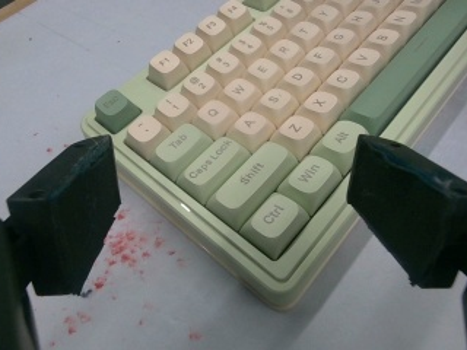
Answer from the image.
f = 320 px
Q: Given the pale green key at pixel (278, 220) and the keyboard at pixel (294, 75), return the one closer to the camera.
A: pale green key
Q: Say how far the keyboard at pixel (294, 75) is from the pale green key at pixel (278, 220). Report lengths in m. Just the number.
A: 0.081
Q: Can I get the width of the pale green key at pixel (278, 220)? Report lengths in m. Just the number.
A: 0.022
